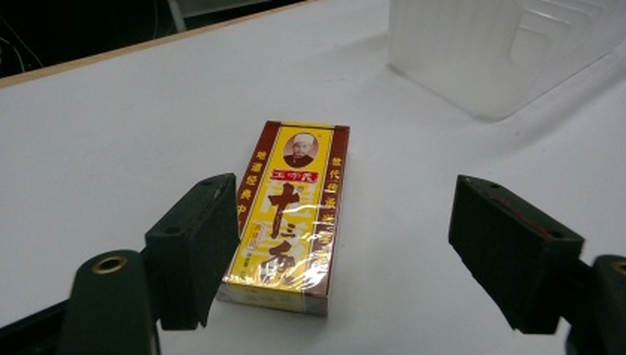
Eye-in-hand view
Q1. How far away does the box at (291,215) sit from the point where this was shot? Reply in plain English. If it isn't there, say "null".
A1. About 17.7 centimetres from the camera.

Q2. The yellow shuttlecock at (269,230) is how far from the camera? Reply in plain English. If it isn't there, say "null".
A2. null

